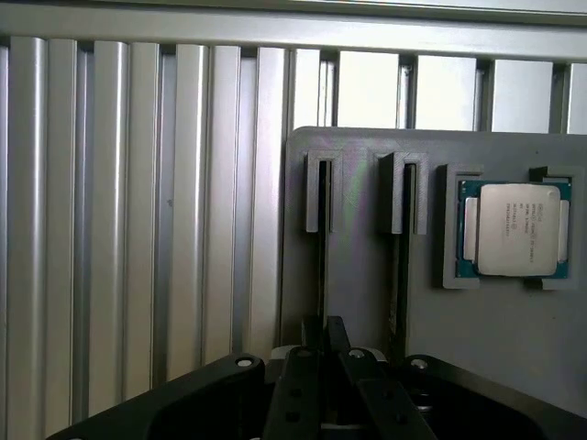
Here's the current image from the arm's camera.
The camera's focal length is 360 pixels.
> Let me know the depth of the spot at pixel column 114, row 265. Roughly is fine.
18 centimetres from the camera.
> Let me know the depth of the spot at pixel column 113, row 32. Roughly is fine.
18 centimetres from the camera.
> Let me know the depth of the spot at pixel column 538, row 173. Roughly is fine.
17 centimetres from the camera.
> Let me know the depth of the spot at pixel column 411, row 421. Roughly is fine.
7 centimetres from the camera.
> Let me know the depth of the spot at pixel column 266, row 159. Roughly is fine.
18 centimetres from the camera.
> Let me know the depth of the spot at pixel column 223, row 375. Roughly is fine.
9 centimetres from the camera.
